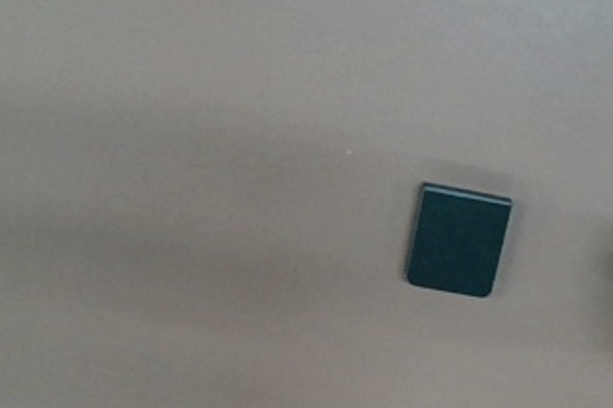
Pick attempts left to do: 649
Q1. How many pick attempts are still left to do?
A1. There are 649 pick attempts left to do.

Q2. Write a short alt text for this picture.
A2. Dark teal rectangular object on a plain grey surface

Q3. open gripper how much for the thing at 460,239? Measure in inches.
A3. Looks like 3.0 inches.

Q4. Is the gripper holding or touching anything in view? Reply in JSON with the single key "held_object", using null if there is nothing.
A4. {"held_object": null}

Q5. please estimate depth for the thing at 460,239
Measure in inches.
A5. Somewhere near 24.7 inches.

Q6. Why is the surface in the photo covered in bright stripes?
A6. It isn't striped; it's plain grey.

